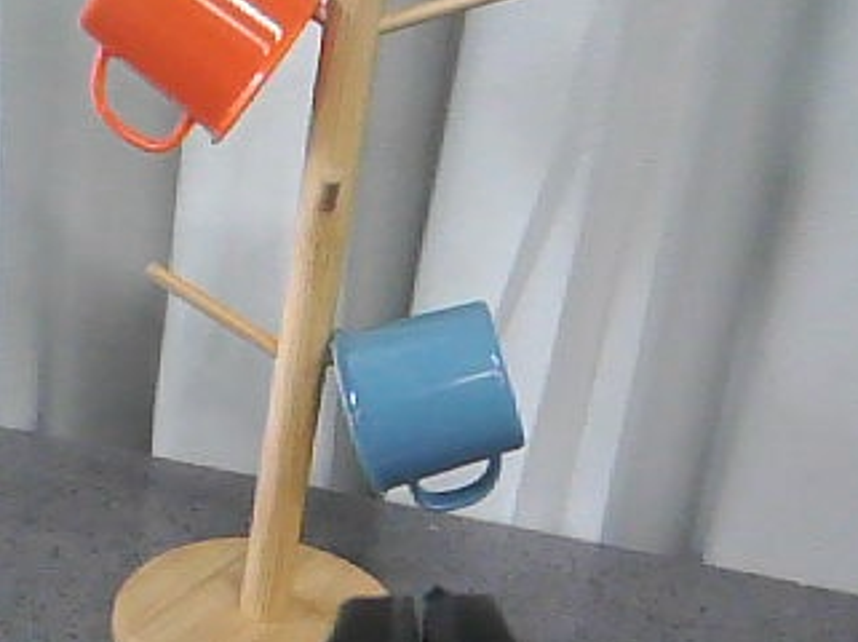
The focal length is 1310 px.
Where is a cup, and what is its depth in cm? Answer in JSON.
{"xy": [426, 389], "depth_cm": 53.4}
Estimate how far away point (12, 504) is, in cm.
66.7
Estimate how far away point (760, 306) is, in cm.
69.2
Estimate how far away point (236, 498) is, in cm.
70.8
